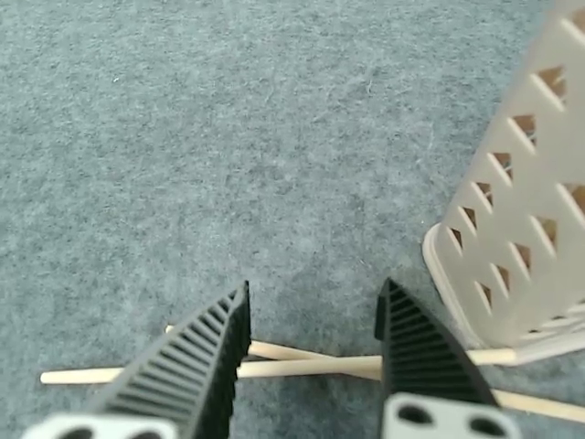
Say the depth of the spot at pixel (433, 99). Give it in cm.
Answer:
23 centimetres
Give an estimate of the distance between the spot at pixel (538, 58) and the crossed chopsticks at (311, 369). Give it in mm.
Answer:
127 millimetres
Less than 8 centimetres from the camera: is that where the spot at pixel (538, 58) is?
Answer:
No
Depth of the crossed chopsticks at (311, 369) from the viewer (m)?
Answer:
0.16 metres
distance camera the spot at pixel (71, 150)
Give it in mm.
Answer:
210 millimetres
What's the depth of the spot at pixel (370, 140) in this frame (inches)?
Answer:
9 inches
